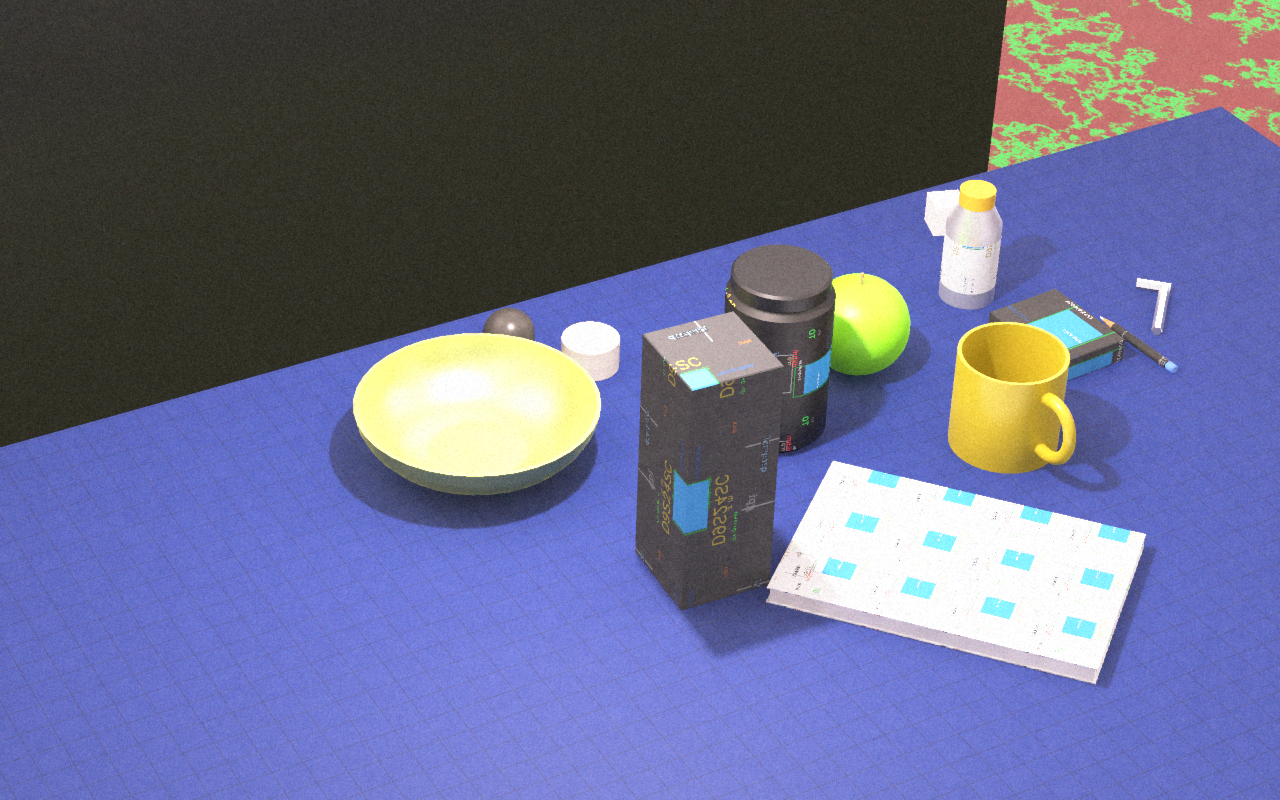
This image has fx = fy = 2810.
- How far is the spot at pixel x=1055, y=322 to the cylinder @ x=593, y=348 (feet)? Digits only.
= 1.3
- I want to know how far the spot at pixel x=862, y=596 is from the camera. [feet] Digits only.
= 6.7
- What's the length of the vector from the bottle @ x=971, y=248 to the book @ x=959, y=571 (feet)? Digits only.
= 1.2
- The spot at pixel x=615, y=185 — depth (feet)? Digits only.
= 9.2
